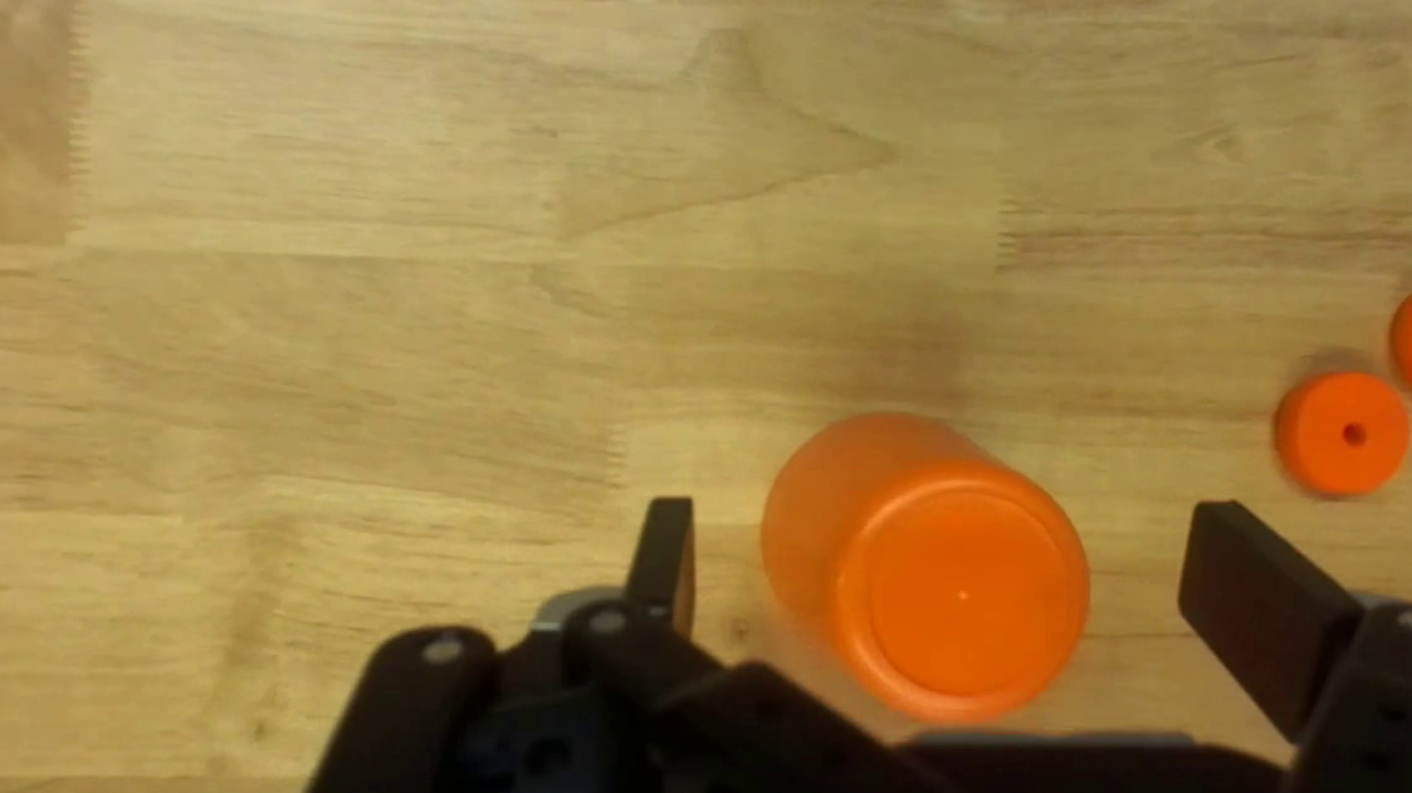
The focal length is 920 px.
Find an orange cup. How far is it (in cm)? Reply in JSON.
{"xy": [921, 547], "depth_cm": 19.4}
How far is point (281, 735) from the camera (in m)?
0.269
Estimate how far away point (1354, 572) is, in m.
0.286
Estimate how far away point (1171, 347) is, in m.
0.281
